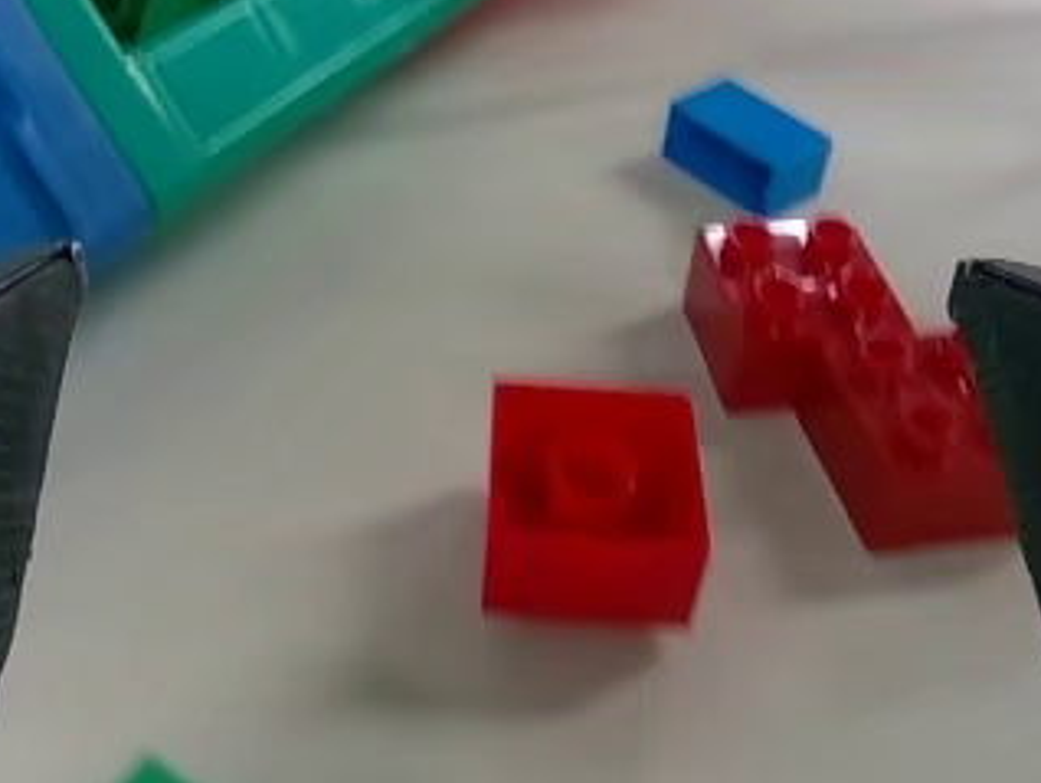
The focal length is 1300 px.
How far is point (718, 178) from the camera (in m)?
0.29
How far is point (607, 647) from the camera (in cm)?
19.5
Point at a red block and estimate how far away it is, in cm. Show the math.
Position in the image: (600, 538)
Edges: (592, 624), (606, 392)
Apparent size = √((606 − 592)² + (624 − 392)²) = 232 px
Actual size ≈ 3.5 cm
Depth = focal length × actual size / apparent size = 1300 × 3.5 / 232 = 19.6 cm
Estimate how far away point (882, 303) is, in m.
0.23
